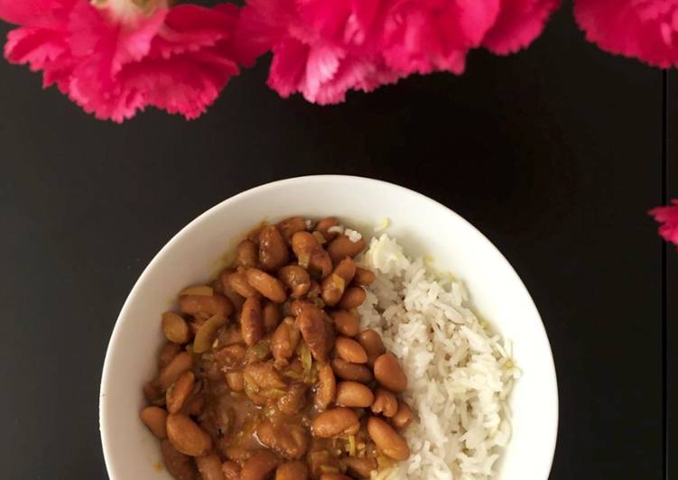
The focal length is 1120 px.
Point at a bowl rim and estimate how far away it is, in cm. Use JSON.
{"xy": [297, 181], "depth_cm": 37.3}
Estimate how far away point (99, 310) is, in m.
0.40
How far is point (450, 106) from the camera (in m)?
0.41
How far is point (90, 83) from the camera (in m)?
0.30
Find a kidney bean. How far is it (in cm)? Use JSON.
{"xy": [316, 330], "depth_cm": 37.0}
